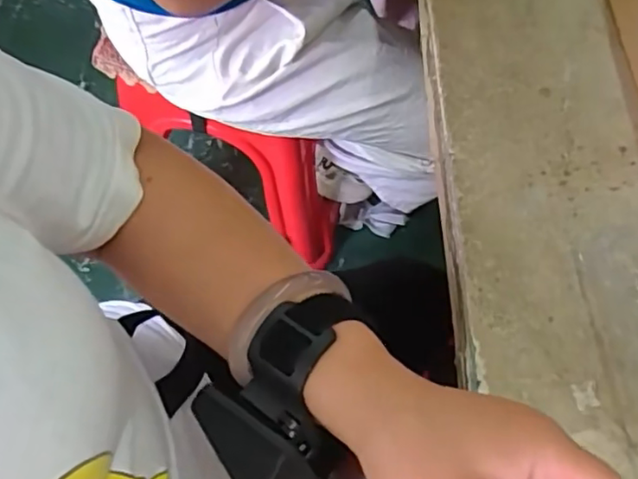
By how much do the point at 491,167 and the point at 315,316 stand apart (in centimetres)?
20.8

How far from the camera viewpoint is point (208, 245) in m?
0.308

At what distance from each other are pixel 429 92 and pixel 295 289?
24.2 centimetres

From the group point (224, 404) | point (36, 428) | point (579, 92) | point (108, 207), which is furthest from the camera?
point (579, 92)

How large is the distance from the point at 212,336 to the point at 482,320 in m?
0.169

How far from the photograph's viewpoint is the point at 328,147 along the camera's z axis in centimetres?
90.0

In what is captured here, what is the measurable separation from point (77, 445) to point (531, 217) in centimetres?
30.2

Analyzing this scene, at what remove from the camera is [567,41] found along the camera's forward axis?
456mm

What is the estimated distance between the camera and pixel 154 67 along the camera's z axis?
68.8 centimetres

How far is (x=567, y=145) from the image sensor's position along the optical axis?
415 millimetres

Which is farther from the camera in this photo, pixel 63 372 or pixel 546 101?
pixel 546 101

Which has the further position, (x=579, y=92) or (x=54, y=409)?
(x=579, y=92)

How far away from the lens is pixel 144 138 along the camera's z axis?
0.352 meters

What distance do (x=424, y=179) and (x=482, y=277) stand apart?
1.841ft

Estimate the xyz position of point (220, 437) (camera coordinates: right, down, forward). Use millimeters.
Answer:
(-44, 91, 280)

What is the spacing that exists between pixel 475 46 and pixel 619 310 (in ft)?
0.776

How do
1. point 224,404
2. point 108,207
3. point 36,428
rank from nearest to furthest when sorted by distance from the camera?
point 36,428
point 224,404
point 108,207

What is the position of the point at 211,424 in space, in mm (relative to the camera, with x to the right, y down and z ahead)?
(-48, 87, 286)

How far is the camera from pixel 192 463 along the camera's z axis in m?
0.366

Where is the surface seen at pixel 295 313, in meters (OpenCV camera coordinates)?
(-0.009, 0.034, 0.278)

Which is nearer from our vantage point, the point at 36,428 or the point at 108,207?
the point at 36,428

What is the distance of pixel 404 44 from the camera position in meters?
0.665

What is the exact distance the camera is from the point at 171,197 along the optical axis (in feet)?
1.066
